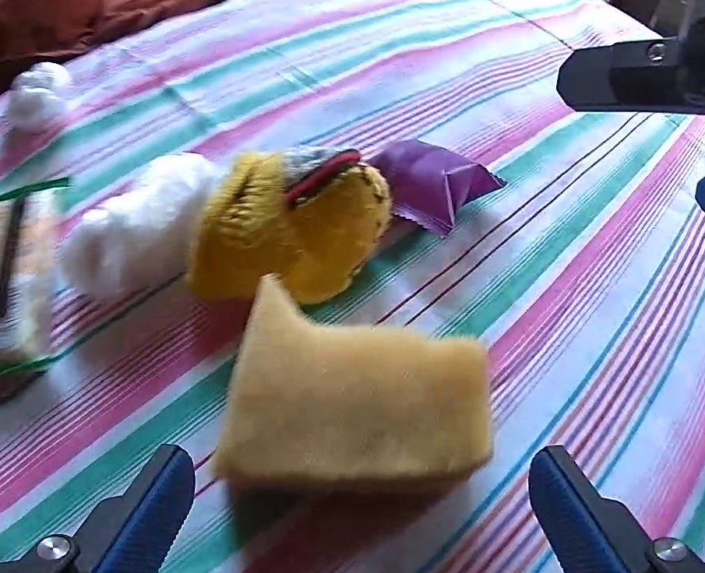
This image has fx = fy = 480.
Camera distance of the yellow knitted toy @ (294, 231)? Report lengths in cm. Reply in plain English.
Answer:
The yellow knitted toy @ (294, 231) has a depth from the camera of 16.2 cm.
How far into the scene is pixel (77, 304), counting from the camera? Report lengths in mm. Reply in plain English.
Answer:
Pixel (77, 304) sits 179 mm from the camera.
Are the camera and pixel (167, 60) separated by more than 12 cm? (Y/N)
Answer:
Y
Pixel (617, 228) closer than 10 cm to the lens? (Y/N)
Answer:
N
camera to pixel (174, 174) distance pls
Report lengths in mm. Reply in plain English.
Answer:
The distance between the lens and pixel (174, 174) is 179 mm.
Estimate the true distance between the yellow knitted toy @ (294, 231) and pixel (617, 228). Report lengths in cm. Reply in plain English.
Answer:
The distance of the yellow knitted toy @ (294, 231) from pixel (617, 228) is about 18.0 cm.
